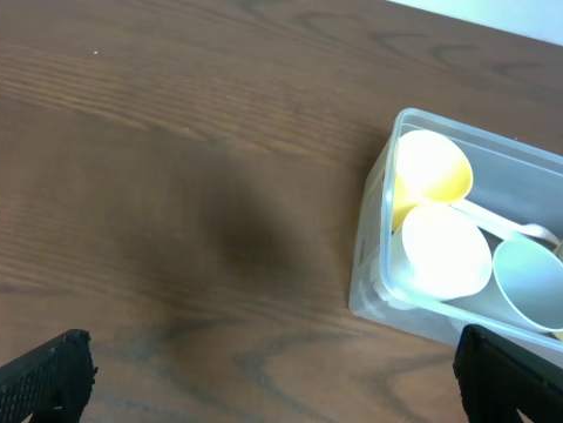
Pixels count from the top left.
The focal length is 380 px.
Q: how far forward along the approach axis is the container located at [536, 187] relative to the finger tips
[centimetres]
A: 28.9
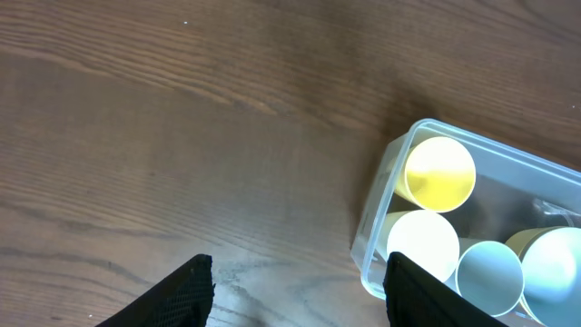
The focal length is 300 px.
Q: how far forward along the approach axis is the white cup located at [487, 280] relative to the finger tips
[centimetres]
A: 16.9
